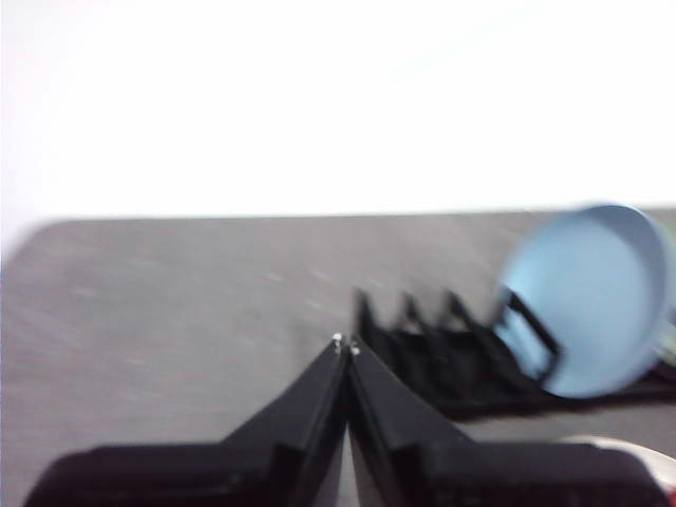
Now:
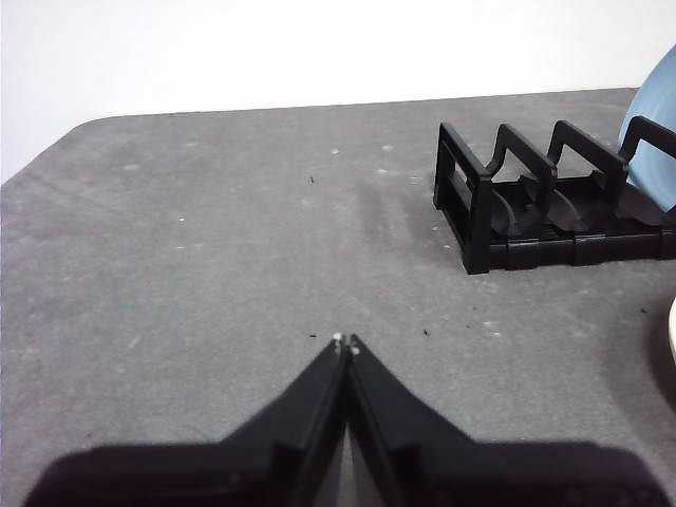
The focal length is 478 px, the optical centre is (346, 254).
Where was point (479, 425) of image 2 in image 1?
out of view
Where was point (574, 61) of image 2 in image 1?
[483, 190]
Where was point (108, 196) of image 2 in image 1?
[65, 330]
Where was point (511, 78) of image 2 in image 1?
[432, 201]
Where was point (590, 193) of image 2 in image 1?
[478, 348]
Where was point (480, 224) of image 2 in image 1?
hidden
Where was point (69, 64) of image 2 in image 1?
[27, 174]
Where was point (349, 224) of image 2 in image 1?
[282, 370]
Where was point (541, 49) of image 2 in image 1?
[456, 179]
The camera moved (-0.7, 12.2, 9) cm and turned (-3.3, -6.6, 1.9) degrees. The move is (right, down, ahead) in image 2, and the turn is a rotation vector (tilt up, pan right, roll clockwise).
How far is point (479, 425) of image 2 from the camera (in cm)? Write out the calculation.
Match in image 1: out of view, so can't triangulate
Depth by eye ~ 25.0 cm
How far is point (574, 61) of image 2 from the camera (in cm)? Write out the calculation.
Match in image 1: (483, 190)
Lens distortion: small
Corrected for the turn = (483, 190) rotated by (3.3, 6.6, -1.9) degrees = (544, 153)
Disparity in y = 153 - 61 = 92 px
Pixels from centre = 153 - 254 = -101 px
Depth = (focal length * move down - pixels from centre * move ahead) / disparity = (478 * 12.2 - (-101) * 9) / 92 = (5831.6 - (-909)) / 92 = 6740.6 / 92 = 73.3 cm
